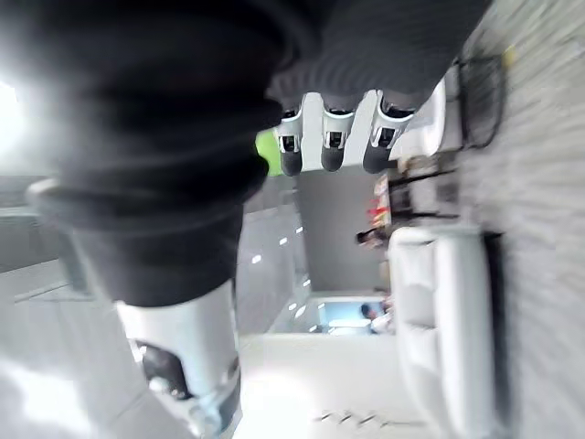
Can you tell how much farther the camera is from pixel (154,358) than from pixel (176,230)? (in meters) Digits only.

0.025

Length of the straight line joining pixel (176,293) and pixel (176,230)? (in meters) Digits only.

0.024

What is the depth value of pixel (205,297)? (in meters) Digits only.

0.086

does pixel (219,205) sit further than 0.03 m away from the lens

yes

How far back from the lens is pixel (176,293)? (in meters) Digits only.

0.081

Tell me the distance between the camera and pixel (143,199). (in meters) Digits only.

0.062

